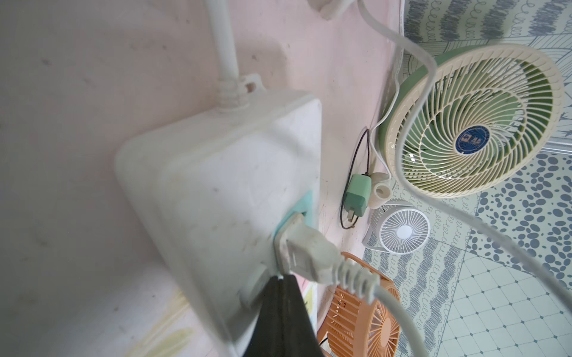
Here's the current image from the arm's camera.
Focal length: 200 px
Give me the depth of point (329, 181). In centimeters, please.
Depth: 22.0 cm.

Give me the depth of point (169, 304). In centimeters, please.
Depth: 8.3 cm.

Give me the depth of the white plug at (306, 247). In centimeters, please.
Depth: 8.9 cm.

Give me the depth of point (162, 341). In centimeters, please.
Depth: 8.4 cm.

